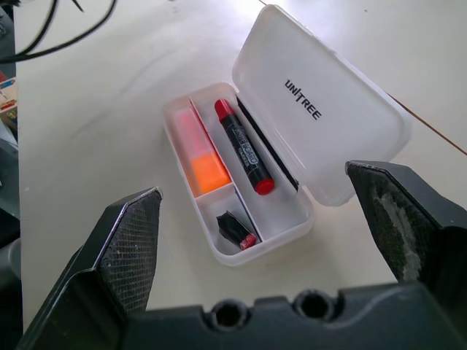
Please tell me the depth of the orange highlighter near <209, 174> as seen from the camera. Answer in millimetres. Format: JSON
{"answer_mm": 245}
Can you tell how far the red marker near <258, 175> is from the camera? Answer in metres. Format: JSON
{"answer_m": 0.24}
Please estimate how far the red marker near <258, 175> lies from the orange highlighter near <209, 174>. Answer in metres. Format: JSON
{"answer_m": 0.04}
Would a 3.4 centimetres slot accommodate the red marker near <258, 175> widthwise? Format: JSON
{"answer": true}
